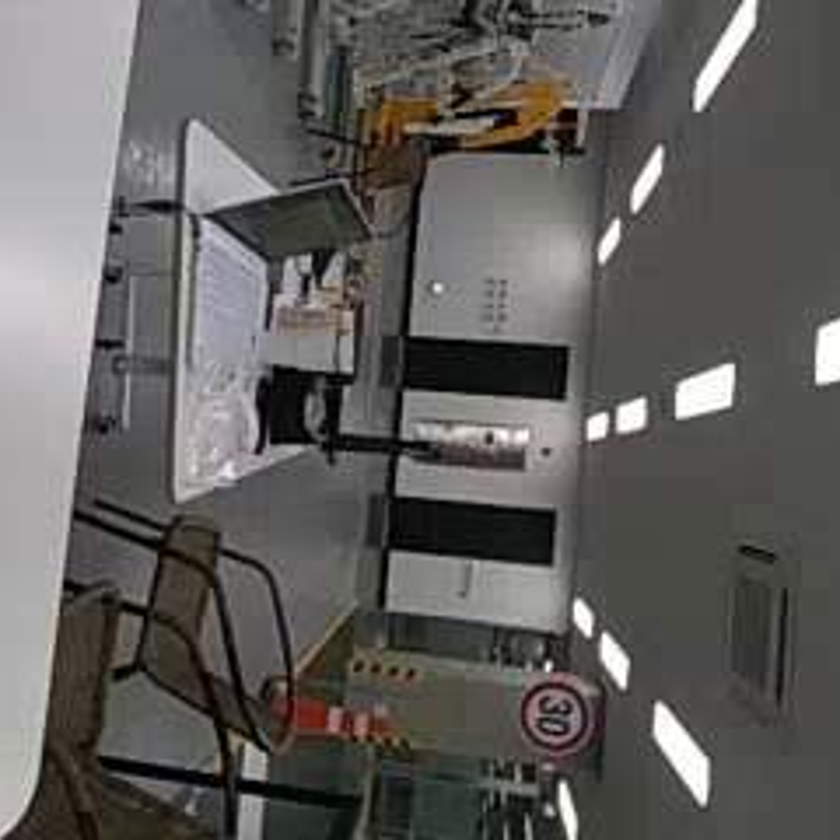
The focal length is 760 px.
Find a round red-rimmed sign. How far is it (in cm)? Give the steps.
Location: (558, 715)
Opposite edges: (519, 717), (593, 717)
Span in the image = 593 - 519 = 74 px
Real span ≈ 43.3 cm
Distance from the camera = focal length × real span / span in the image = 760 × 43.3 / 74 = 444.7 cm
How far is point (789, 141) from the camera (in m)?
4.089
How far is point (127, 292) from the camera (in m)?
2.382
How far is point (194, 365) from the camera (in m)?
1.200
